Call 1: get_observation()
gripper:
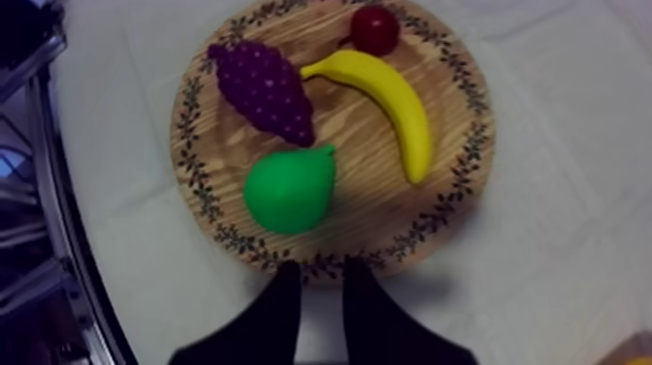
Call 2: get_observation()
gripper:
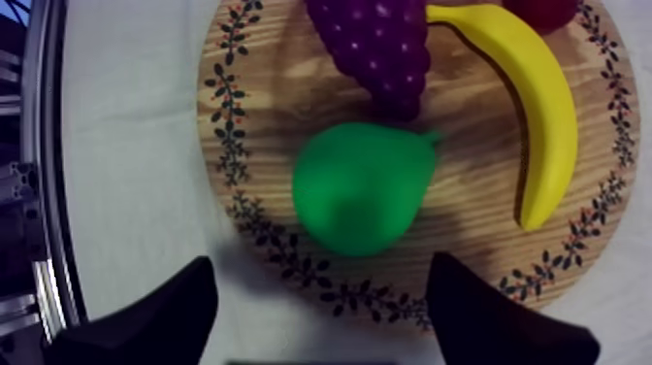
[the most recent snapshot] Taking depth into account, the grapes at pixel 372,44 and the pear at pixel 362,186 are 0.074 m apart.
